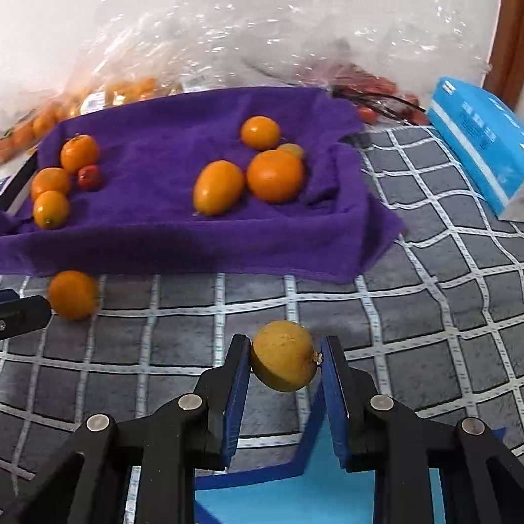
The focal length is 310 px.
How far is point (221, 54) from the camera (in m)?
0.28
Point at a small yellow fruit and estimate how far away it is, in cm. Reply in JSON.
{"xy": [284, 362], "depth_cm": 10.8}
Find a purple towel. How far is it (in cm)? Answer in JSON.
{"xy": [105, 232], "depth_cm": 16.2}
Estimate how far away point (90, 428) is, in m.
0.06
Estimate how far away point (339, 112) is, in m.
0.25
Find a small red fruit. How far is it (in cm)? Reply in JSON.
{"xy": [88, 174], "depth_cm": 22.3}
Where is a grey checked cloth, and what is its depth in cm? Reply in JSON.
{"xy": [507, 324], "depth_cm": 15.3}
